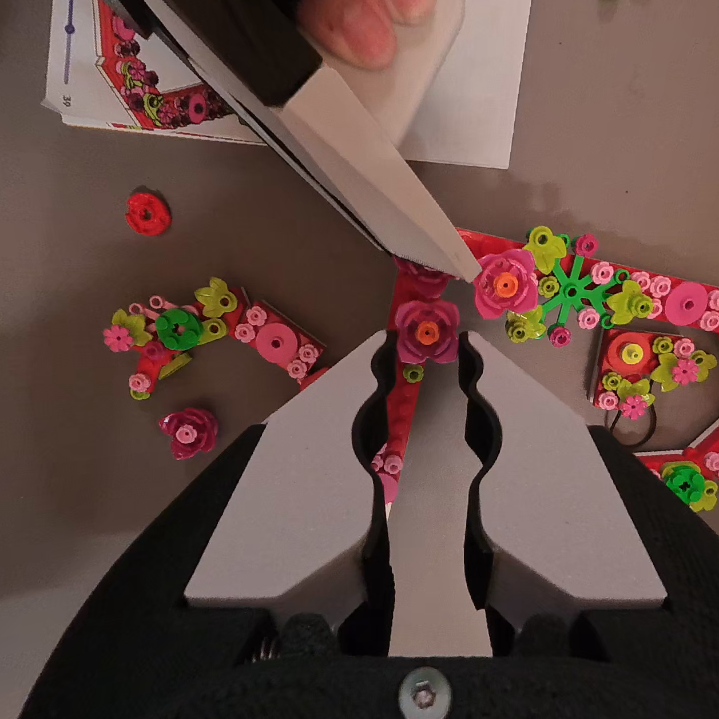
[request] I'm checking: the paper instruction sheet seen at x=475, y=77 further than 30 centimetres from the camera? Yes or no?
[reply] No
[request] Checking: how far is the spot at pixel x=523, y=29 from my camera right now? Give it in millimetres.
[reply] 162 millimetres
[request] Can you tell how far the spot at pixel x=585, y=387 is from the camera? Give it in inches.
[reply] 7.2 inches
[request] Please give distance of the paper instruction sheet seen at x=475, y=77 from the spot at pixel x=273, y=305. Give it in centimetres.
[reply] 11.6 centimetres
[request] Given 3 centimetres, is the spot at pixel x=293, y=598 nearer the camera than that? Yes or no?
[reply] No
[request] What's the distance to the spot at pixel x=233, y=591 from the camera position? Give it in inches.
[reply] 2.6 inches
